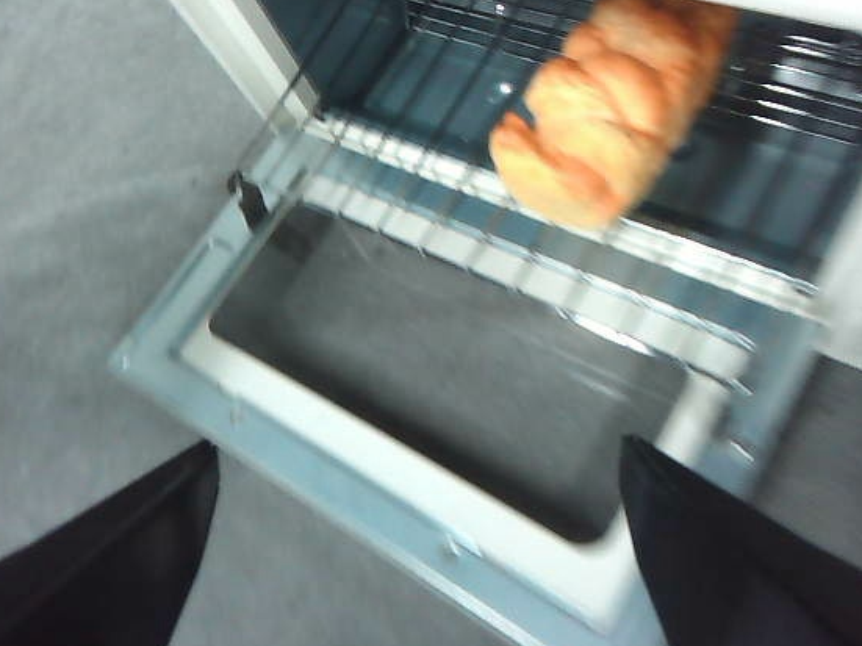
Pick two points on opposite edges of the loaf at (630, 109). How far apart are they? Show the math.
Real size ≈ 5.5 cm
Edge pixels: (559, 54), (678, 146)
Size in pixels = √((678 - 559)² + (146 - 54)²) = 150 px
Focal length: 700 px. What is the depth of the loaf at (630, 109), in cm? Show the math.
Depth = focal length × real size / size in pixels = 700 × 5.5 / 150 = 25.7 cm
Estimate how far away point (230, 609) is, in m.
0.341
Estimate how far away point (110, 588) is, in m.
0.087
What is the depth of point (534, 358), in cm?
34.8
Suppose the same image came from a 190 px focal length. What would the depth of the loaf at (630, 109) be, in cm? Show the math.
Depth = focal length × real size / size in pixels = 190 × 5.5 / 150 = 7.0 cm
